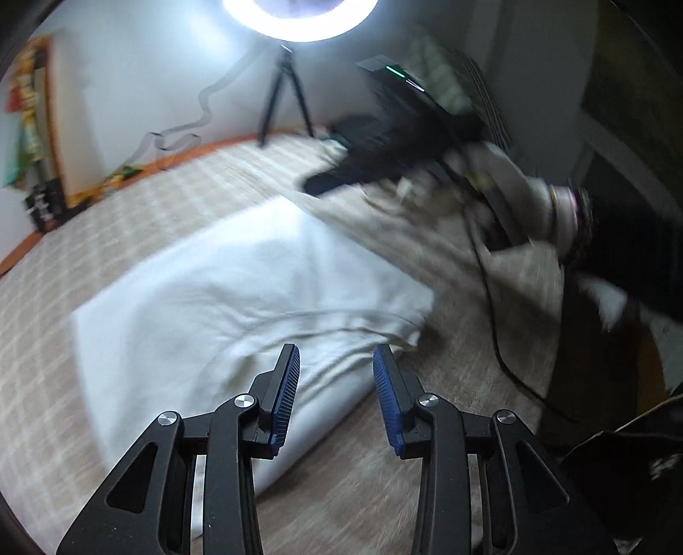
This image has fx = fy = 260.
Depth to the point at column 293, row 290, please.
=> Roughly 7.2 inches.
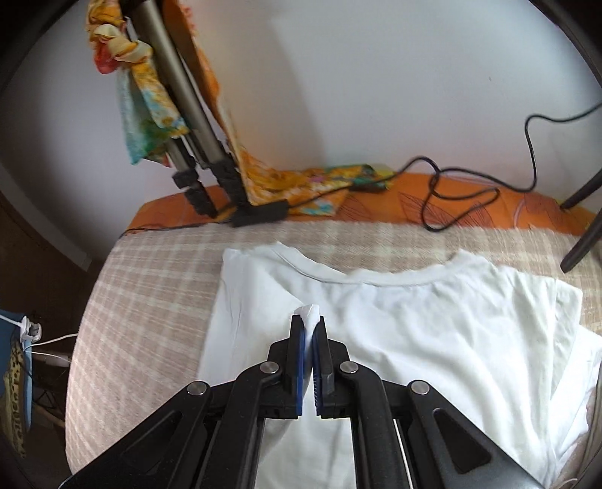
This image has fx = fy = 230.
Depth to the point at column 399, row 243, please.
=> Roughly 7.1 inches.
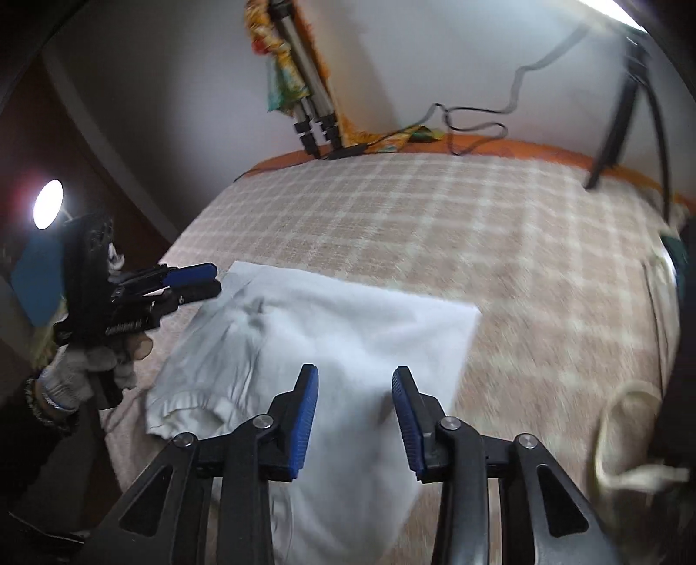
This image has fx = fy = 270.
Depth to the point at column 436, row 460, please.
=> Roughly 2.5 inches.
